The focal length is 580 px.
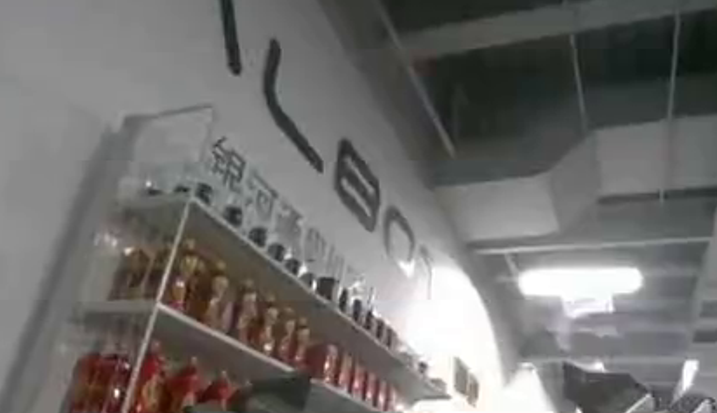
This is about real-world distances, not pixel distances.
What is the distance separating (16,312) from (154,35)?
109.1cm

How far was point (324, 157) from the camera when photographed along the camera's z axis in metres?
3.329

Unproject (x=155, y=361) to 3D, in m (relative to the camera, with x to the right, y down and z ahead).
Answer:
(-0.555, 0.428, 1.626)

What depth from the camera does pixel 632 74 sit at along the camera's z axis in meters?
4.284

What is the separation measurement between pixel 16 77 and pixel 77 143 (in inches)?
9.30

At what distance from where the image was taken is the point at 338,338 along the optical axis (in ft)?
8.381

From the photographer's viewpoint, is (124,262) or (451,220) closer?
(124,262)

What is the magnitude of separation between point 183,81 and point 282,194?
0.758 metres

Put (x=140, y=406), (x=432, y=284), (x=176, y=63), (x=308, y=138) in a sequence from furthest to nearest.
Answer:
(x=432, y=284)
(x=308, y=138)
(x=176, y=63)
(x=140, y=406)

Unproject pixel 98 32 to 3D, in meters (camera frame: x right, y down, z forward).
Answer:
(-0.829, -0.555, 1.971)

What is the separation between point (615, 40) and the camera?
13.293 feet

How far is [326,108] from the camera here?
11.132 ft

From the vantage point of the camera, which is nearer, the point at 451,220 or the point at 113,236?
the point at 113,236

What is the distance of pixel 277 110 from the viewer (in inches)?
113.88

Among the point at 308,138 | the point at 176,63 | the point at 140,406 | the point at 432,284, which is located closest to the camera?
the point at 140,406

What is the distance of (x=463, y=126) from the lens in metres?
5.099

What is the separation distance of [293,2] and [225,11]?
67.6cm

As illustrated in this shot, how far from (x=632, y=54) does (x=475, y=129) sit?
1.401m

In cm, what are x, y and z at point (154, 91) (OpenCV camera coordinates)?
(-72.3, -40.6, 216.4)

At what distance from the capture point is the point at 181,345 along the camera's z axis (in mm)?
1741

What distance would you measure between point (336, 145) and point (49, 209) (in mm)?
1948

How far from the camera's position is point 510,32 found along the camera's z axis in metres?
3.774

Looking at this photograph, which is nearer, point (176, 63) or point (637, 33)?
point (176, 63)
